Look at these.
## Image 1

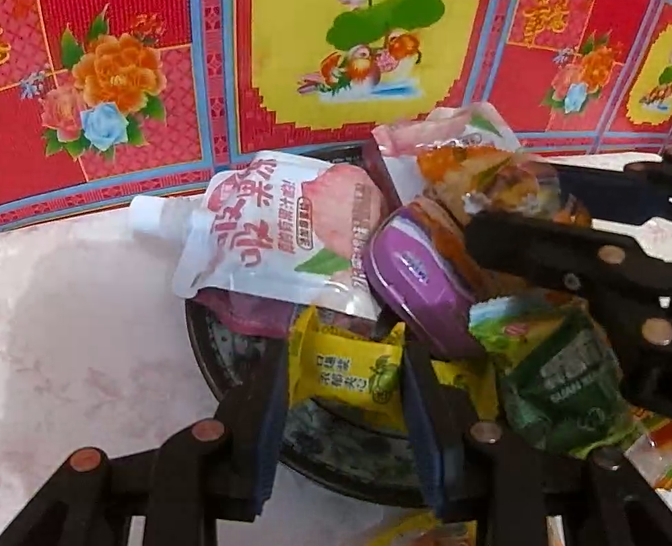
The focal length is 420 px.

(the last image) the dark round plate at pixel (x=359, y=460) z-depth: 11.7 centimeters
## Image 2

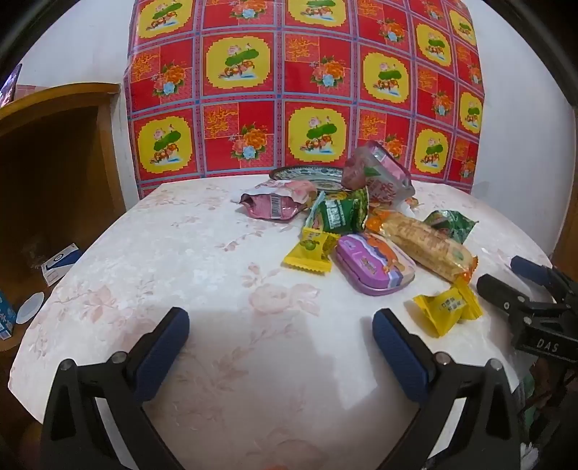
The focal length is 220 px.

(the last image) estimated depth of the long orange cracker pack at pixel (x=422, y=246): 14.6 centimeters
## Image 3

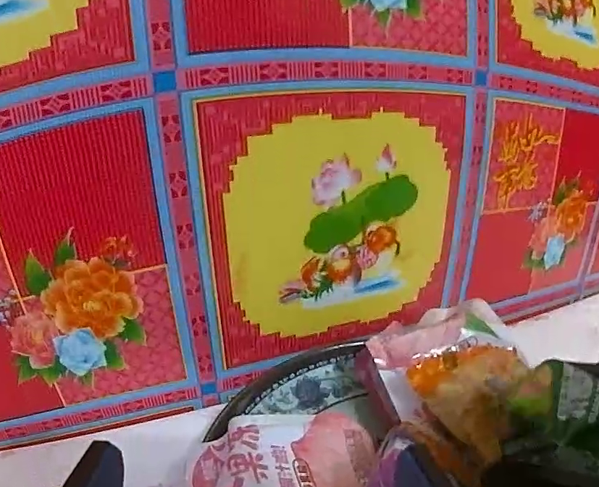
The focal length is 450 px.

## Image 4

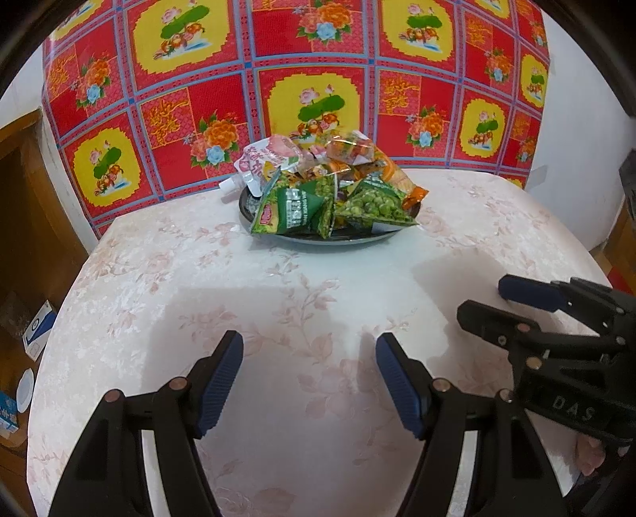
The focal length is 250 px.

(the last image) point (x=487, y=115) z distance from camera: 25.8 centimeters
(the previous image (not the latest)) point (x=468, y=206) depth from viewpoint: 22.6 centimeters
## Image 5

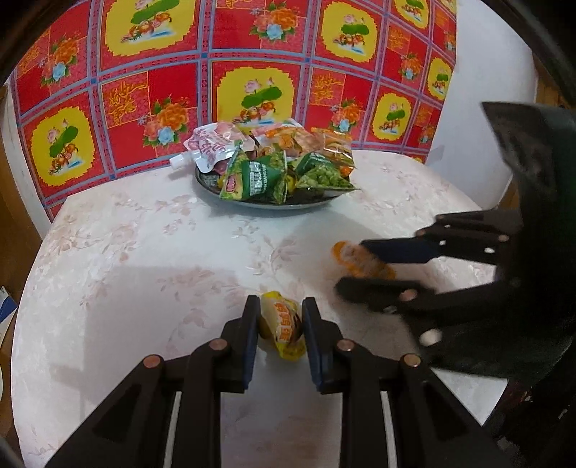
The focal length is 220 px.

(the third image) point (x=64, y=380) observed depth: 17.7 centimeters
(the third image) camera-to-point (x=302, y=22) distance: 15.7 centimeters
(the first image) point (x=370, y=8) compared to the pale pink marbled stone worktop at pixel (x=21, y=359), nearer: the pale pink marbled stone worktop at pixel (x=21, y=359)
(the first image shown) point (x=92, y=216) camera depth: 18.4 centimeters
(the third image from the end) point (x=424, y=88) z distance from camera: 18.8 centimeters
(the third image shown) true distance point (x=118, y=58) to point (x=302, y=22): 6.9 centimeters
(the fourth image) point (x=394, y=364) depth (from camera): 9.2 centimeters
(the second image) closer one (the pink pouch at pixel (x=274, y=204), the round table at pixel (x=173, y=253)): the round table
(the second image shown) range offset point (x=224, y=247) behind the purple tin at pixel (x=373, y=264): 4.7 centimeters
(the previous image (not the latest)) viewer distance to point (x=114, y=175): 23.6 centimeters
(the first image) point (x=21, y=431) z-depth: 11.4 centimeters
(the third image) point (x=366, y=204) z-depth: 20.2 centimeters
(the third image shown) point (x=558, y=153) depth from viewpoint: 23.7 centimeters
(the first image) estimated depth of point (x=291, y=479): 12.2 centimeters
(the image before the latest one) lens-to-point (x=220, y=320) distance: 14.5 centimeters
